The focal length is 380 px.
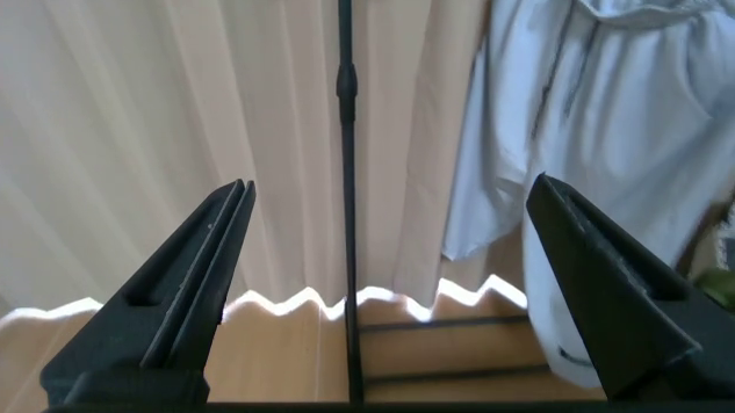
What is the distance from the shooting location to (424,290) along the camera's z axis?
3.153ft

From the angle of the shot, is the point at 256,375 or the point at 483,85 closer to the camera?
the point at 483,85

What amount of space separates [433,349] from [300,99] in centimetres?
71.1

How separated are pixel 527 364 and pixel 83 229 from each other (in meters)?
1.099

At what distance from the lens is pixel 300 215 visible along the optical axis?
81.8 cm

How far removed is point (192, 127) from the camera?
0.674 metres

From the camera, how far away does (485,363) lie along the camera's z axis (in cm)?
96.1

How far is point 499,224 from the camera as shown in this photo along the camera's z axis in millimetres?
869

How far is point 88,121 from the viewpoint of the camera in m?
0.651

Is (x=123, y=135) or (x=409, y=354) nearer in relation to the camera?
(x=123, y=135)

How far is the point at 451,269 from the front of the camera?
3.367 feet

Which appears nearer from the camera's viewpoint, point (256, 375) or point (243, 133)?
point (243, 133)

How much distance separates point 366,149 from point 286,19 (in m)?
0.293

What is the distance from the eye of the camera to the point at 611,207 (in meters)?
0.540

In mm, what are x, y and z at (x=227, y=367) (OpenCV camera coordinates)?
(-352, 402, 935)

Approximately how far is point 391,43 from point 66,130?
0.596m

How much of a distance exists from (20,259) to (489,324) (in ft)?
3.958

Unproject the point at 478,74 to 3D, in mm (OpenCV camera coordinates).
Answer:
(193, -230, 655)

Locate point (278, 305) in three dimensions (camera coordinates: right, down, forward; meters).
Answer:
(-0.241, 0.266, 1.014)

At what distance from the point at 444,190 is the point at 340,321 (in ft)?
1.560

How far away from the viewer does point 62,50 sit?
57.6 cm
